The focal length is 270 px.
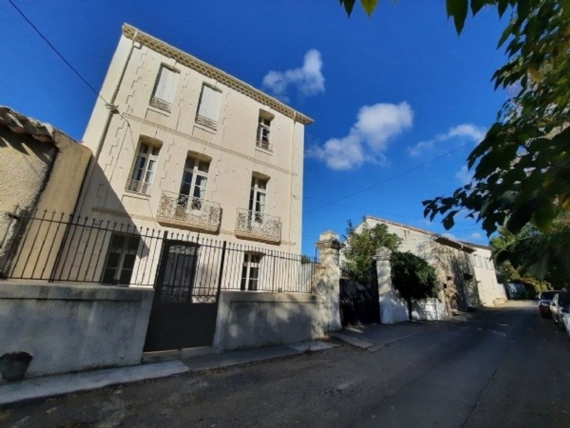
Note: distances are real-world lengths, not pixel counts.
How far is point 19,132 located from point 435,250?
21.6 m

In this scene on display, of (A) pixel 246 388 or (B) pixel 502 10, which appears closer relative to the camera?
(B) pixel 502 10

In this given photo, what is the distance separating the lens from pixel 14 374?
12.8 ft

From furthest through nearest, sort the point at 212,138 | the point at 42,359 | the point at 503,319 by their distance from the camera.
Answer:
the point at 503,319, the point at 212,138, the point at 42,359

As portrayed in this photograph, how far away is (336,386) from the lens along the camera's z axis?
14.6ft

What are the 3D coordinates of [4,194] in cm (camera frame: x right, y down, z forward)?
(-498, -34, 473)

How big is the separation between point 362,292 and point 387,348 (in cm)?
387

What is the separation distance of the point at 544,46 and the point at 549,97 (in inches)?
19.8

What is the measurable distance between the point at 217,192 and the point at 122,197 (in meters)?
3.56

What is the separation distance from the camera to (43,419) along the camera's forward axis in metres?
3.12

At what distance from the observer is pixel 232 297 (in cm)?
627

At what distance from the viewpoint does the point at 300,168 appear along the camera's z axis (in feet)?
48.4

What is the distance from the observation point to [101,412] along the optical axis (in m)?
3.34

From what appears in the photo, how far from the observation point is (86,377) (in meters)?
4.21

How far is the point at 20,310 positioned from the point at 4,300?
0.25 m

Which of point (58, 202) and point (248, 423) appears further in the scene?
point (58, 202)

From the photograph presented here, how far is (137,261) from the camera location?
9125 millimetres

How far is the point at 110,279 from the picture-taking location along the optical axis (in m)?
8.77

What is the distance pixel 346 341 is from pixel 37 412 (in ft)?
21.8

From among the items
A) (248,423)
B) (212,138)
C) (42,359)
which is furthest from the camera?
(212,138)

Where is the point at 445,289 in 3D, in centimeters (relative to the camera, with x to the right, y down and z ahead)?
(1112, 522, 1842)

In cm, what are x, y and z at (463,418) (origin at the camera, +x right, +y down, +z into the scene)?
(231, 264, 344)

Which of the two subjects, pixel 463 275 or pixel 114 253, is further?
pixel 463 275
